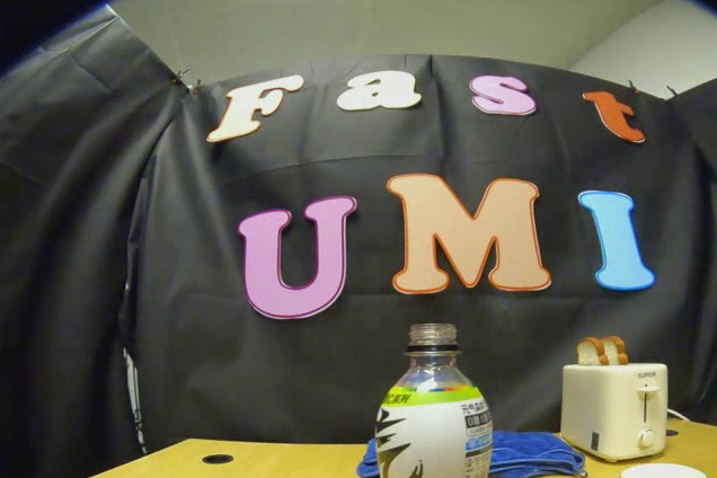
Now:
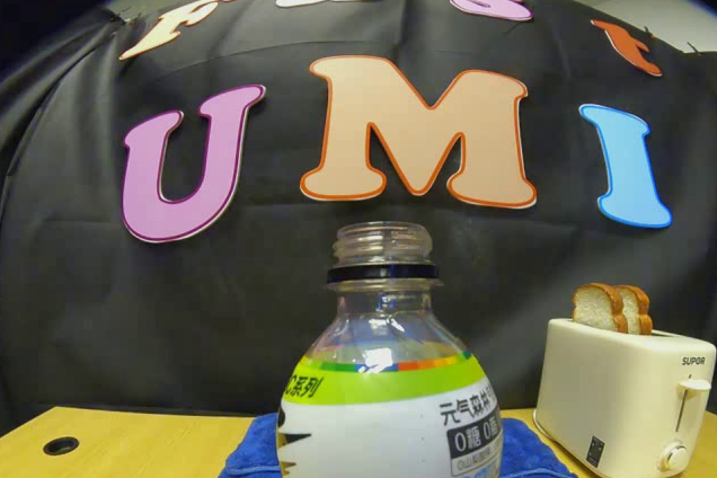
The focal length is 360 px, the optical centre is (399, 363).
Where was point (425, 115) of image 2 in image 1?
[470, 224]
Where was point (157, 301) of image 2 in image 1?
[282, 361]
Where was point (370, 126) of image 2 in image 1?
[434, 236]
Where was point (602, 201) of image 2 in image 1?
[599, 274]
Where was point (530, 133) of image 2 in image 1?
[542, 227]
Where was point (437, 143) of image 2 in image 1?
[480, 246]
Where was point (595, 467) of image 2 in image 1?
[596, 451]
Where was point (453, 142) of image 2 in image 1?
[490, 244]
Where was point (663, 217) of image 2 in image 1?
[647, 278]
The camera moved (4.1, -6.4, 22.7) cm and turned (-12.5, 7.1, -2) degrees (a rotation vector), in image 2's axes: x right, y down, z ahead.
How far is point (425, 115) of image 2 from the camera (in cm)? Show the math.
Same point in image 1: (470, 224)
Lens distortion: too large to triangulate
Depth ~ 43.1 cm
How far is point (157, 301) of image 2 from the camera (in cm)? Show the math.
Same point in image 1: (282, 361)
Lens distortion: too large to triangulate
Depth ~ 47.1 cm
